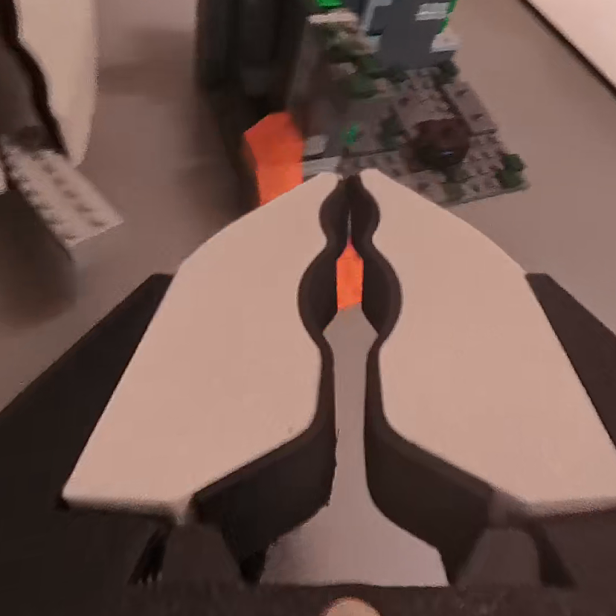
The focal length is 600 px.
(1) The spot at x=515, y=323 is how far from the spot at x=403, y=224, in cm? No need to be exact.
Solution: 3 cm
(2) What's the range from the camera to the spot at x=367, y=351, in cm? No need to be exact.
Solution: 21 cm
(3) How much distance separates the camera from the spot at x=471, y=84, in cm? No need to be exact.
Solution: 29 cm
